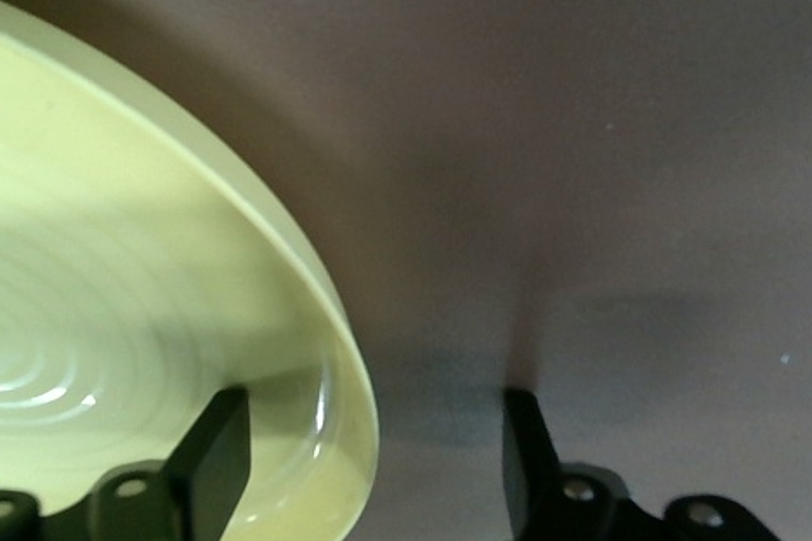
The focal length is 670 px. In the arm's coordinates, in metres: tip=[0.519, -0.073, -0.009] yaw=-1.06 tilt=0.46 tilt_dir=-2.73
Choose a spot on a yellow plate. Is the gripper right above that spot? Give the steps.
Yellow plate: pixel (73, 333)
Where the gripper would land: (380, 422)
Offset right in the picture ≈ -0.061 m
Offset up in the picture ≈ 0.038 m
Picture right, in the arm's axes = (cos(yaw), sin(yaw)) = (cos(-1.06), sin(-1.06)) = (0.489, -0.872)
Picture up, in the arm's axes = (-sin(yaw), cos(yaw)) = (0.872, 0.489)
Move = offset right × picture right + offset up × picture up = -0.061 × (0.489, -0.872) + 0.038 × (0.872, 0.489) = (0.003, 0.072) m
Goal = tip + move = (0.519, -0.073) + (0.003, 0.072) = (0.522, -0.001) m
Distance to move = √(0.003² + 0.072²) = 0.072 m
Lined up (within 0.02 m)? 0.072 ≥ 0.02, so no
